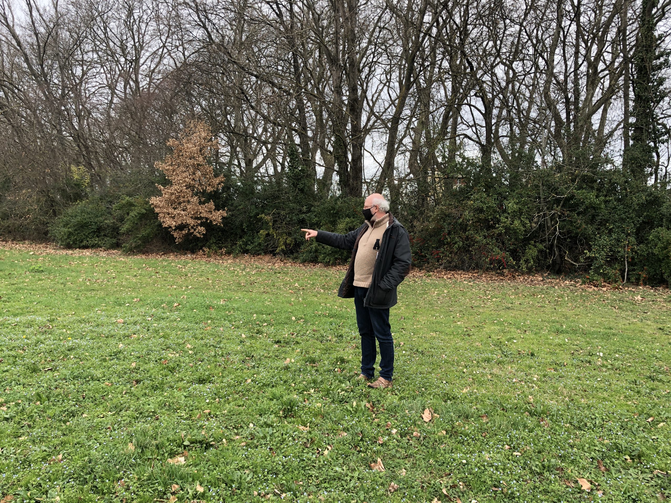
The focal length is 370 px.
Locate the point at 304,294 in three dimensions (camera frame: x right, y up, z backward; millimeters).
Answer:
(-807, -1104, -9516)

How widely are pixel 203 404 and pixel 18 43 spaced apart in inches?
1128

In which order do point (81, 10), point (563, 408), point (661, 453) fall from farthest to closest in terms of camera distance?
1. point (81, 10)
2. point (563, 408)
3. point (661, 453)

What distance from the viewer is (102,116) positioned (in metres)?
23.2

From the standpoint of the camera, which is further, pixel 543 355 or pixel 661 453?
pixel 543 355

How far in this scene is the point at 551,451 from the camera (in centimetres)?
303

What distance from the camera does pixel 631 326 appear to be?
7.11 m

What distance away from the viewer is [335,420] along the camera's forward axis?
3.46 meters

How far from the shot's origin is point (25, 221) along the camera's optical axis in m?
21.2

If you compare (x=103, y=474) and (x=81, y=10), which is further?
(x=81, y=10)

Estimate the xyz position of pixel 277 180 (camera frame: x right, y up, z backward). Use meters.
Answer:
(-2.70, 3.31, -17.25)

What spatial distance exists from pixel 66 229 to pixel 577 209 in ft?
74.7

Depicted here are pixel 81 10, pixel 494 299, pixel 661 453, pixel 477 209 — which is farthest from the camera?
pixel 81 10

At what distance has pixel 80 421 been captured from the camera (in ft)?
10.4

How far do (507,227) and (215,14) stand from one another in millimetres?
13996

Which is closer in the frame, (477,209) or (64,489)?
(64,489)

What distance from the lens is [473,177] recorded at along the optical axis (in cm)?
1414

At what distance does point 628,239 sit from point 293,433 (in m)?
13.2

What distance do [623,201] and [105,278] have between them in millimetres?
16242

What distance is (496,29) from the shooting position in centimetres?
1452

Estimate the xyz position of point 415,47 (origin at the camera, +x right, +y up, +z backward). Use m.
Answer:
(3.09, 7.92, -14.31)

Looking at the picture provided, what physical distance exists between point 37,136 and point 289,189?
16.3m

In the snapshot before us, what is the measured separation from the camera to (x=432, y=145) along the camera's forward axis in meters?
14.5
